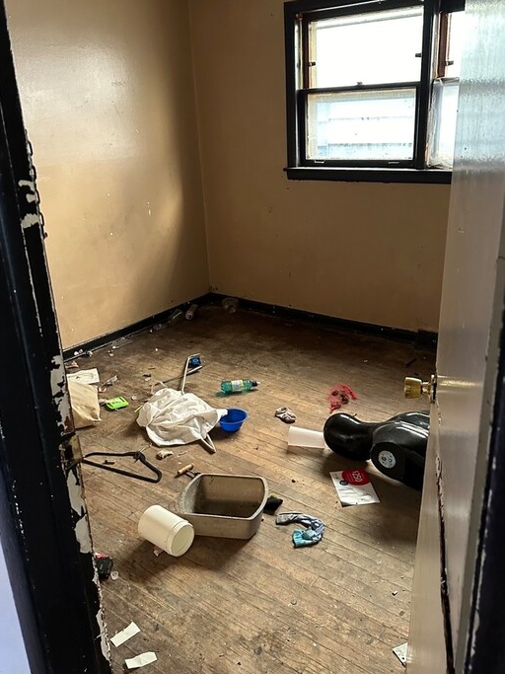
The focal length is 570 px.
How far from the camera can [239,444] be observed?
274cm

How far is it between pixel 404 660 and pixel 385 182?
107 inches

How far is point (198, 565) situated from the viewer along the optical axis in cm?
203

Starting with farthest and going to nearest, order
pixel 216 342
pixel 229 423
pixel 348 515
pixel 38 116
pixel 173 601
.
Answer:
pixel 216 342 > pixel 38 116 > pixel 229 423 > pixel 348 515 > pixel 173 601

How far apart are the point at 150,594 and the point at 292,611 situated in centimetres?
47

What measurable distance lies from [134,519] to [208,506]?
0.97 feet

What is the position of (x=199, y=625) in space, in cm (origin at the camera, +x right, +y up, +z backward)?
(-16, -90, -180)

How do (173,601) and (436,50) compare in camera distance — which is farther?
(436,50)

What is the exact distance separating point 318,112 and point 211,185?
1.04 metres

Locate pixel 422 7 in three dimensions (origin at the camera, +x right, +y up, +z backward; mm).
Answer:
(944, 1829, -3129)

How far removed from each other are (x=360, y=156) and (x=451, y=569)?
336 cm

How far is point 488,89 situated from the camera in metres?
0.50

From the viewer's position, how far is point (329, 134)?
3752 millimetres

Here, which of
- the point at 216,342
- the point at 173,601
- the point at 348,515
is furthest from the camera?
the point at 216,342

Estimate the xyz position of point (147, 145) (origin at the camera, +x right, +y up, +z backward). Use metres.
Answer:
(-0.73, 1.34, -3.97)

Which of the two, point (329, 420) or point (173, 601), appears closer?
point (173, 601)

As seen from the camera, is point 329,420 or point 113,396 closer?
point 329,420

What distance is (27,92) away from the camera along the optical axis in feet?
10.6

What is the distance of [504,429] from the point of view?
0.40m

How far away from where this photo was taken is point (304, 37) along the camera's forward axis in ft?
11.9

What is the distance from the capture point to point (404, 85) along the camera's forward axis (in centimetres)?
329

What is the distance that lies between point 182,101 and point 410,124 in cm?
172

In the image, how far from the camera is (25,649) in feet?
3.70
